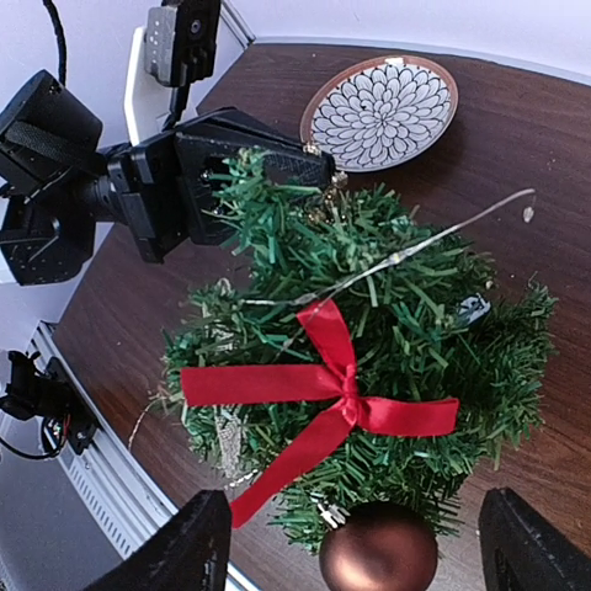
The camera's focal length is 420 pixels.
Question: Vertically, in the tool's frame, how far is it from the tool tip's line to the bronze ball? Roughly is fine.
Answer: Down by 53 millimeters.

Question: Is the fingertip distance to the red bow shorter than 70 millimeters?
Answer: Yes.

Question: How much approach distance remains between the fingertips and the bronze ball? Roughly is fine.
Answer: Approx. 19 millimeters.

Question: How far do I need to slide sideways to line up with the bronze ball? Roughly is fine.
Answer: Right by 10 millimeters.

